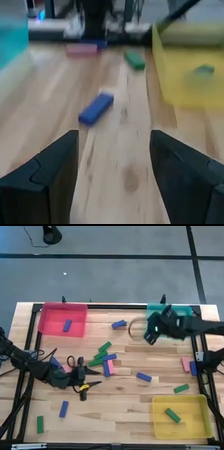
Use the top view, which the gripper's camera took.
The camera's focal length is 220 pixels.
Distance of the single blue block at (x=95, y=107) from the lens? Measure in centimetres. Leave out the unit. Answer: 35
the single blue block at (x=95, y=107), width
Measure in centimetres. Leave out the unit. Answer: 3
